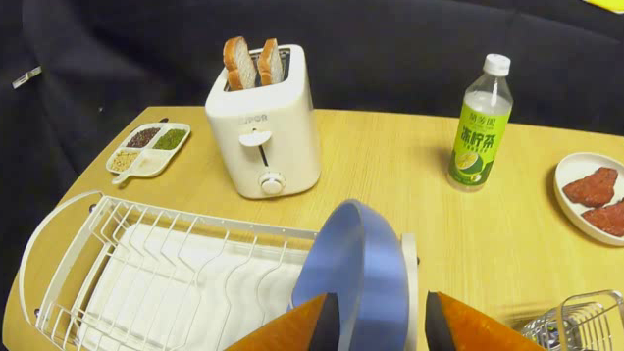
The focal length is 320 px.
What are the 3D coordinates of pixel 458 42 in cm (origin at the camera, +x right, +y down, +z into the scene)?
(25.2, -28.0, 49.0)

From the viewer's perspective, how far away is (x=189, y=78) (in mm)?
636

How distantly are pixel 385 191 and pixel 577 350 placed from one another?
1.081 ft

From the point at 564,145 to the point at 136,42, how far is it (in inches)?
35.50

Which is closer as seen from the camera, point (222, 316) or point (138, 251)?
point (222, 316)

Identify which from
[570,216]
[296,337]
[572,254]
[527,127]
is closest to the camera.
[296,337]

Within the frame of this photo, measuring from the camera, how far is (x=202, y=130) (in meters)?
0.590

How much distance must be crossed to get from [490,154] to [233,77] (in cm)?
33.1

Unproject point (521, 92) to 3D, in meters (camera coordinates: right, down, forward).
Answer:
(0.422, -0.200, 0.538)

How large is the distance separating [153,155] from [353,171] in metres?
0.354

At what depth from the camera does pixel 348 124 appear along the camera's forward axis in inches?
21.60

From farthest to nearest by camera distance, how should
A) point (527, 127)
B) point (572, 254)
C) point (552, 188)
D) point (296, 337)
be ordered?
1. point (527, 127)
2. point (552, 188)
3. point (572, 254)
4. point (296, 337)

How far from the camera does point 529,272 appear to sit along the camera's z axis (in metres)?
0.286

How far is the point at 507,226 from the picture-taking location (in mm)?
341

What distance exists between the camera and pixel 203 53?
1.914 ft

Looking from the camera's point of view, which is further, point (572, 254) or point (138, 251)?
point (138, 251)

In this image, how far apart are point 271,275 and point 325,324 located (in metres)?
0.228

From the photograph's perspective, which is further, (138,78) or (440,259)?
(138,78)

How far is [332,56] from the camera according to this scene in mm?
553

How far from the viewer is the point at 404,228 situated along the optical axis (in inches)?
14.46

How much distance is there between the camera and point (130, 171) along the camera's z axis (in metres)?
0.501

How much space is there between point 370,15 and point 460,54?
188mm

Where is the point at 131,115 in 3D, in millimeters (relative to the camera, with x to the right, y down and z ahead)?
(-482, -170, 732)
